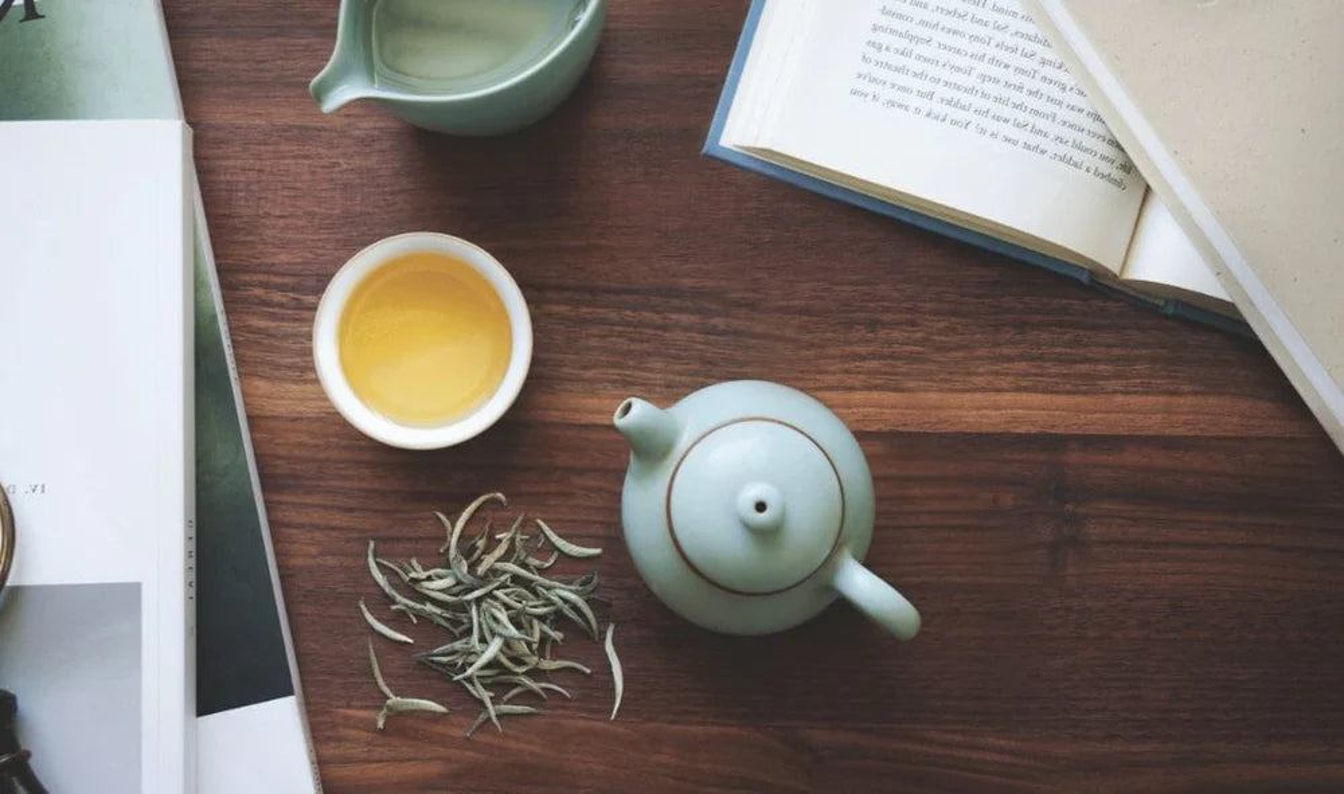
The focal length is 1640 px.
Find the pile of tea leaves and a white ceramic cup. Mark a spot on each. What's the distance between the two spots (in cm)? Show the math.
Pile of tea leaves: pixel (493, 617), depth ≈ 63.8 cm
White ceramic cup: pixel (338, 371), depth ≈ 62.3 cm
Offset across the image ≈ 11.2 cm
Depth offset = 63.8 - 62.3 = 1.5 cm
Total distance = sqrt(offset across the image^2 + depth offset^2) = sqrt(11.2^2 + 1.5^2) = 11.3 cm
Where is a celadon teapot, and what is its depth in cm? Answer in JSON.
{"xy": [753, 509], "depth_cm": 54.3}
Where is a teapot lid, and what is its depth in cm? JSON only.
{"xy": [756, 507], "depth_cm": 54.6}
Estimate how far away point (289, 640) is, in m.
0.64
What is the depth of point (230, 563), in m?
0.64
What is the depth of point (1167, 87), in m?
0.61
